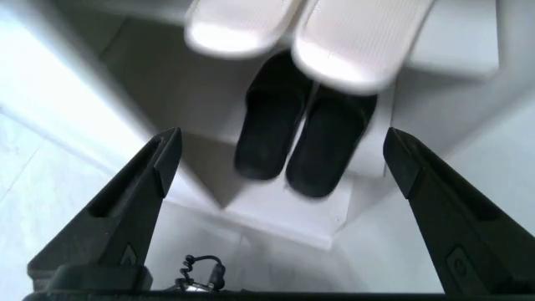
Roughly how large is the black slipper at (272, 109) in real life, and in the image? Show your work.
Real size ~ 20.9 cm
Endpoints: (250, 178), (290, 56)
Size in the image = sqrt((290 - 250)**2 + (178 - 56)**2) = 128 px
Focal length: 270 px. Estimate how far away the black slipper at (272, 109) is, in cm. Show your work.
Depth = focal length * real size / size in the image = 270 * 20.9 / 128 = 44.1 cm
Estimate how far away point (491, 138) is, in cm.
15.2
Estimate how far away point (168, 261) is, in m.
0.765
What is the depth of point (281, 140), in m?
0.420
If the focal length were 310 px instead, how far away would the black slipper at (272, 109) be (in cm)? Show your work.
Depth = focal length * real size / size in the image = 310 * 20.9 / 128 = 50.6 cm
